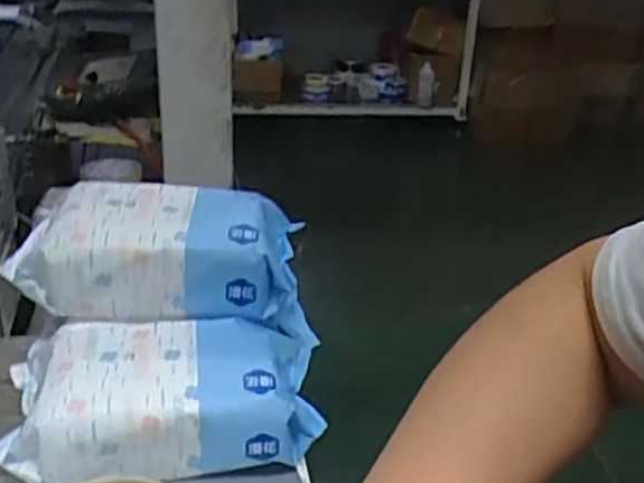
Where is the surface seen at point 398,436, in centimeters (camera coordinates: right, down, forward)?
(3.5, 9.0, 35.3)

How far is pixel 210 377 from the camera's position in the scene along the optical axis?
1.592 ft

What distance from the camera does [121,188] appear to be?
561 millimetres

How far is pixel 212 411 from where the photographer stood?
46.8cm

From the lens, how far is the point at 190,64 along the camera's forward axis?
1080 mm

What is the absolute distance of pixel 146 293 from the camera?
525 millimetres

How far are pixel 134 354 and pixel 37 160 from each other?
0.764 m

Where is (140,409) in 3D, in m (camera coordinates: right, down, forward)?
(-0.105, 0.098, 0.461)

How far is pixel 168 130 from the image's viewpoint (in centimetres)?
119.6

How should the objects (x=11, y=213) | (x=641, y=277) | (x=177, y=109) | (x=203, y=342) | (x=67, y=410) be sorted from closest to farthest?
(x=641, y=277)
(x=67, y=410)
(x=203, y=342)
(x=11, y=213)
(x=177, y=109)

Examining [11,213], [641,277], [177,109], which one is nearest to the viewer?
[641,277]

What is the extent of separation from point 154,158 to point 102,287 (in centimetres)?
76.6

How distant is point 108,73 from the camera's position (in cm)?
123.9

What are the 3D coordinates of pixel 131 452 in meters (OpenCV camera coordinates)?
(-0.112, 0.125, 0.469)

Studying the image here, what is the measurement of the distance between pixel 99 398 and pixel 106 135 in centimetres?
85.8

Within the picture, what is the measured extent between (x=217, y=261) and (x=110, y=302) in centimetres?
7.5

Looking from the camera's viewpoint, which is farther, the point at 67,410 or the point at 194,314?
the point at 194,314

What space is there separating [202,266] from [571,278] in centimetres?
25.1

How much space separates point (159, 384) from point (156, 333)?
52mm

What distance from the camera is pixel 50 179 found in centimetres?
121.0

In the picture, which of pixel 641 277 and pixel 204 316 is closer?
pixel 641 277

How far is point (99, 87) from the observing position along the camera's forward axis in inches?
49.21

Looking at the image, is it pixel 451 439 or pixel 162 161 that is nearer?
pixel 451 439
